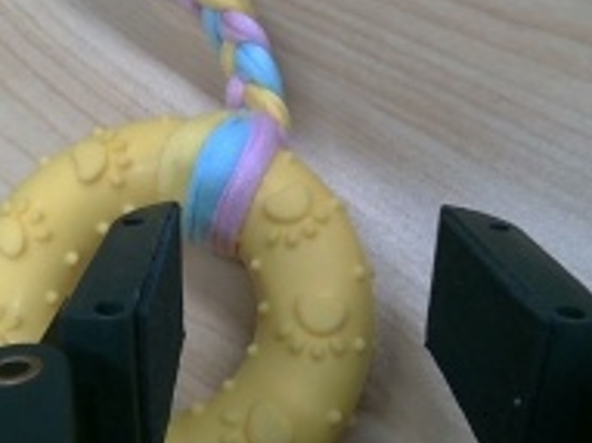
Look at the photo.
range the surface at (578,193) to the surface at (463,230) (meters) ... 0.049
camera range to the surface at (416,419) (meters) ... 0.116
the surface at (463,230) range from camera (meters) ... 0.093
